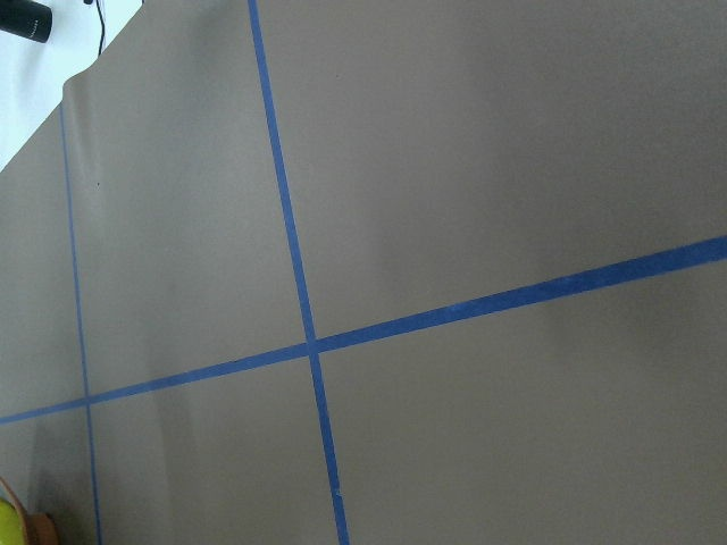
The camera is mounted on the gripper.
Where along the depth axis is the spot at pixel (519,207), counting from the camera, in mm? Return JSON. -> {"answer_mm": 288}
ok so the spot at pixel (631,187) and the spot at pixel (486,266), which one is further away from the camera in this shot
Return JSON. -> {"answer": "spot at pixel (486,266)"}
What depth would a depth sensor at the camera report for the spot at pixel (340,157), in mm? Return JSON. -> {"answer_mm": 375}
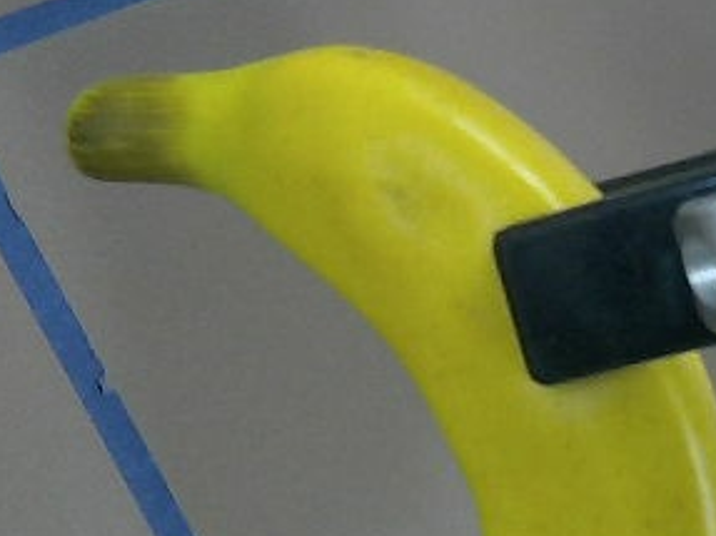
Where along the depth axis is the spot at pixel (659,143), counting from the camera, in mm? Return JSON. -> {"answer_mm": 486}
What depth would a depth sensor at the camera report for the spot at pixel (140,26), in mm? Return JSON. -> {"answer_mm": 367}
